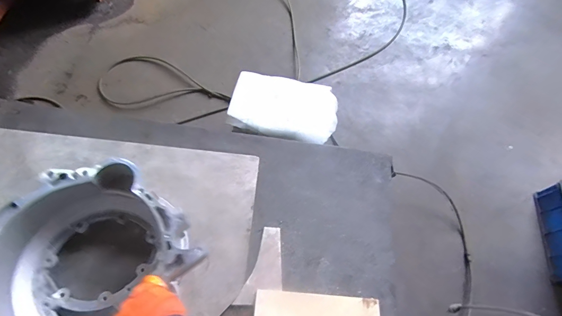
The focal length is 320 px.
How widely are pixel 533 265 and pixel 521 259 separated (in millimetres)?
46

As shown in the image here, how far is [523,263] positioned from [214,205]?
1.16m

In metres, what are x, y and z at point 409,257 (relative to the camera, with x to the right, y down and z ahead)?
(0.478, 0.372, 1.189)

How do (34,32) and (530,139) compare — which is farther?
(34,32)

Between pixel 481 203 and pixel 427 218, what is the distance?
9.73 inches

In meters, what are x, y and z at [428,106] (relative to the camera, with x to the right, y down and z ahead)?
(0.681, -0.236, 1.475)

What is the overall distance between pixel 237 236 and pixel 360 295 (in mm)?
337

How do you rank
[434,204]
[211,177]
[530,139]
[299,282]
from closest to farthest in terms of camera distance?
[299,282] < [211,177] < [434,204] < [530,139]

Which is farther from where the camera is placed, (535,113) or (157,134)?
(535,113)

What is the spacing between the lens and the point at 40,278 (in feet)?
2.04

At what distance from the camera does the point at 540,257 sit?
119.9cm

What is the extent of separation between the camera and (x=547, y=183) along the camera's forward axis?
1.29 metres

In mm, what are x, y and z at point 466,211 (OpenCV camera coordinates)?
(725, 211, 1252)

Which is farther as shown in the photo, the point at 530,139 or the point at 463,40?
the point at 463,40

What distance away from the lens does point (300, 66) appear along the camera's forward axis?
62.26 inches

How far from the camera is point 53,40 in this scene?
1.56 metres

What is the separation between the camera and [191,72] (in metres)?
1.55

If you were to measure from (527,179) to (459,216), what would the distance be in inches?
14.05

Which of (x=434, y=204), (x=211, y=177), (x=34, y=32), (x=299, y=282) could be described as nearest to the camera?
(x=299, y=282)

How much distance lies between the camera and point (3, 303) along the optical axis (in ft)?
1.72

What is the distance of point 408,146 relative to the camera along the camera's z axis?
1384mm

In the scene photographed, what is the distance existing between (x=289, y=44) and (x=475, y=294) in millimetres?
1327

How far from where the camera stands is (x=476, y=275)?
1.14 meters
